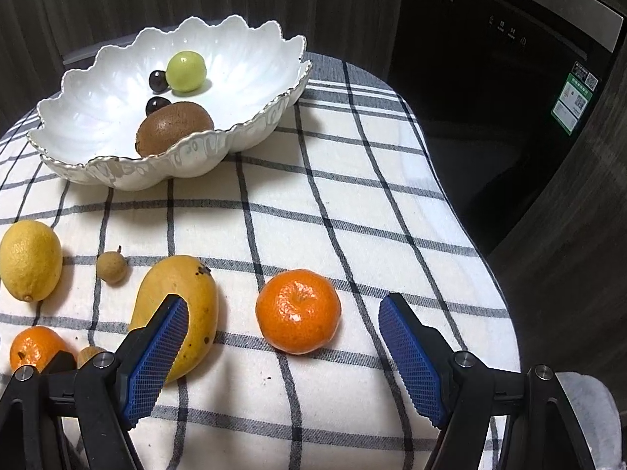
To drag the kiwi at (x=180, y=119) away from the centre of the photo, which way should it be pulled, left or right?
left

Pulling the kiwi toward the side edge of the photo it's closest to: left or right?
left

